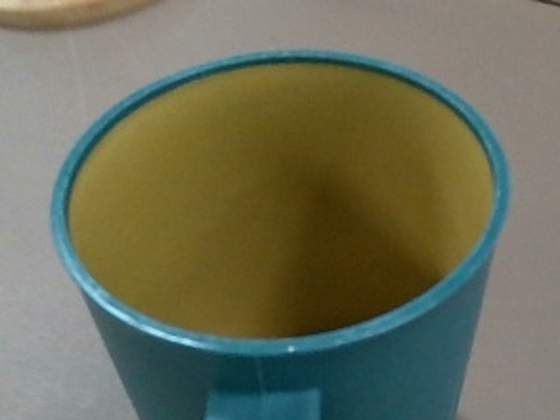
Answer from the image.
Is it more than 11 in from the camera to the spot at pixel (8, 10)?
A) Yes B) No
A)
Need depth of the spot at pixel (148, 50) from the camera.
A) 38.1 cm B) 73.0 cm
A)
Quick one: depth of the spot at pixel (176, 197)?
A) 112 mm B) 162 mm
B)
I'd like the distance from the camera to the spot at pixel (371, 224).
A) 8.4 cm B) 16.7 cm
B)
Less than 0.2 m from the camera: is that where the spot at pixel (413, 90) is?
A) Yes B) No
A)
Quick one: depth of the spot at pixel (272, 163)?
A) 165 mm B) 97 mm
A)
